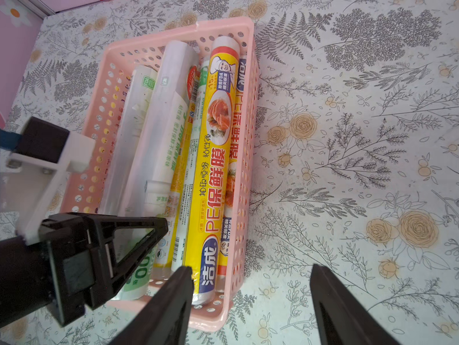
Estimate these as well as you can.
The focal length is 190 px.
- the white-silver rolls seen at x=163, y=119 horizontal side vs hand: Left
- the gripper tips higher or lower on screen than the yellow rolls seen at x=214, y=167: Lower
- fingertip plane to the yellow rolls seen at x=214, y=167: 14.9 centimetres
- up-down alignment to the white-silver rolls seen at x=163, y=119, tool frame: Up 3.0 centimetres
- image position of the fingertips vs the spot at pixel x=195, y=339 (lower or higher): Higher
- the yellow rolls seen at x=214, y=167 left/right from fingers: Left 4.6 centimetres
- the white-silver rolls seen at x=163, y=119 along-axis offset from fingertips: 18.8 centimetres
